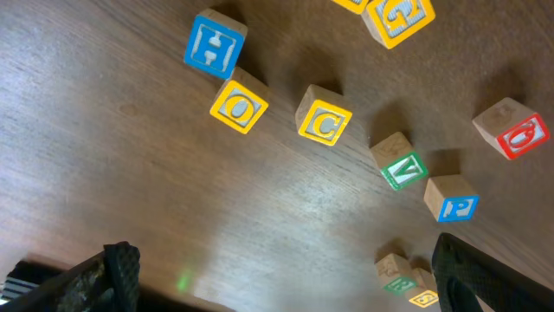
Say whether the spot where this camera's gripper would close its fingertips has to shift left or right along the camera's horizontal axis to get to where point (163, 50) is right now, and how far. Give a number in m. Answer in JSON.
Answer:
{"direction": "left", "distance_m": 0.081}

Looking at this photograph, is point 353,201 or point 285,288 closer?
point 353,201

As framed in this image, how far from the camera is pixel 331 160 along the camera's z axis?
0.26m

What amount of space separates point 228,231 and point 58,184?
0.17 metres

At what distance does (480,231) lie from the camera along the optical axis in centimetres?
31.5

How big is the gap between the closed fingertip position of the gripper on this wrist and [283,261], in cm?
26.3

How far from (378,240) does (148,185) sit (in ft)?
0.84

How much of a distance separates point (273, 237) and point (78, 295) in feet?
0.85

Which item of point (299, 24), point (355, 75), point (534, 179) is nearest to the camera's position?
point (299, 24)

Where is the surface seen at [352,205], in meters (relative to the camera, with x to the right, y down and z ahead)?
(0.077, 0.051, 0.289)

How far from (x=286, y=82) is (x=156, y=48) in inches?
3.78

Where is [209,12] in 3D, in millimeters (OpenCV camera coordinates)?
(-43, -89, 174)

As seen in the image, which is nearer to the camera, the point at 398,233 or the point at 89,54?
the point at 89,54

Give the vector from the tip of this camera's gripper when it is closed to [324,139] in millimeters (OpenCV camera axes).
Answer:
(35, -46, 113)

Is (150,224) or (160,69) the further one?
(150,224)

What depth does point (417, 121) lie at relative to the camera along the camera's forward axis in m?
0.23

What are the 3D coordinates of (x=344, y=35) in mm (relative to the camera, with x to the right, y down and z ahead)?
(46, -84, 195)

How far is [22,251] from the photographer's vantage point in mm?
325

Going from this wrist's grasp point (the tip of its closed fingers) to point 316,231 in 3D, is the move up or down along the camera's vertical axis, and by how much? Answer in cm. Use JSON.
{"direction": "down", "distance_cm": 4.9}

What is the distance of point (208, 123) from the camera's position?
0.764 feet

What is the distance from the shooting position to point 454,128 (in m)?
0.24

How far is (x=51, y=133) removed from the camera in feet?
0.77

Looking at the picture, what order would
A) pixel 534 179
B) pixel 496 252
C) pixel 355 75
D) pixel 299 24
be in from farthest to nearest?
pixel 496 252, pixel 534 179, pixel 355 75, pixel 299 24

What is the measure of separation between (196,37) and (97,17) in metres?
0.08

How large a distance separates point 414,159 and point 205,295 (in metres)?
0.34

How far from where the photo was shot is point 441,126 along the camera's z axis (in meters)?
0.24

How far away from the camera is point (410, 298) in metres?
0.34
